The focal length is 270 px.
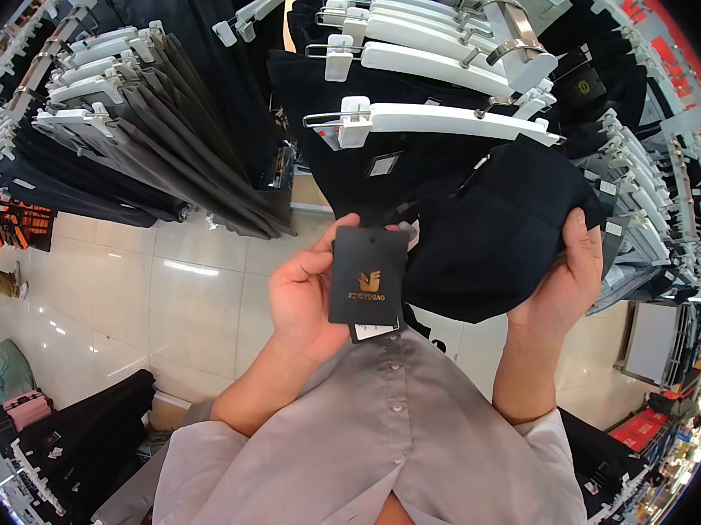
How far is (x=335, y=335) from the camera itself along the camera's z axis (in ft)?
0.757

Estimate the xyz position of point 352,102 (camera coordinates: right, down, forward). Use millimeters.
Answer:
(3, -132, 194)

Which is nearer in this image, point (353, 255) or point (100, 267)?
point (353, 255)

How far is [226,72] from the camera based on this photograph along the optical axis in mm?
471

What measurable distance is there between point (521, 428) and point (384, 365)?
0.649ft

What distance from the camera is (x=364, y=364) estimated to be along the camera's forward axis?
1.074 feet

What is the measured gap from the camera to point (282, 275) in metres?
0.216

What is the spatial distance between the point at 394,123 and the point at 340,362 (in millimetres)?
280

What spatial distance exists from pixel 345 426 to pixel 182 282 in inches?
54.50

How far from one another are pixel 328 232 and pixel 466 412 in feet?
0.810

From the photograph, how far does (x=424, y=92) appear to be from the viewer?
248mm

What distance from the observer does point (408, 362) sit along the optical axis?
0.332m

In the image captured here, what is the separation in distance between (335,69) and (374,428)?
0.356 metres

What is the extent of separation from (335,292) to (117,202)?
1245mm

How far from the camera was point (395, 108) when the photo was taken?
0.621ft

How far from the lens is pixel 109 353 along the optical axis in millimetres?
1713

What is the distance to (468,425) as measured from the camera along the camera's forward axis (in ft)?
0.734

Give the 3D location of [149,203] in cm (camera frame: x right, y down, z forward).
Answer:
(-92.0, -27.6, 96.2)

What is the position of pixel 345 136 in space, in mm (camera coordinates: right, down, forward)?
(-3, -113, 223)
